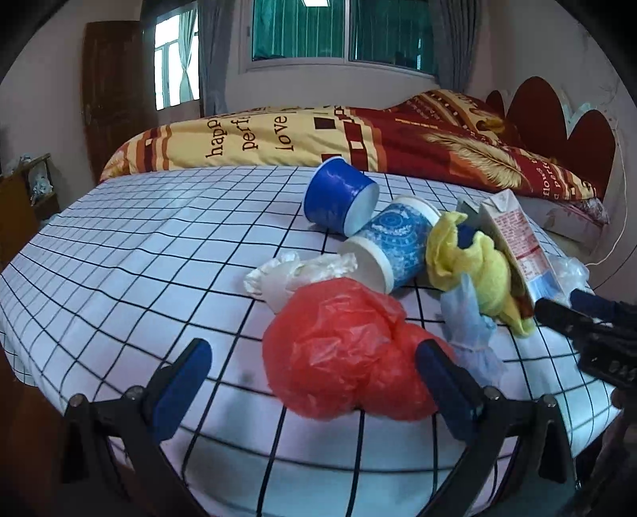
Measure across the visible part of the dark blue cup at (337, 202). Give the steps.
Real span ≈ 7.4 cm
Edges: (323, 229), (357, 169)
Span in the image = √((357 - 323)² + (229 - 169)²) = 69 px
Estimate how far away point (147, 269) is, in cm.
21.9
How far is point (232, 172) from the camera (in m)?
0.460
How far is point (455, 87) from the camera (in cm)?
123.4
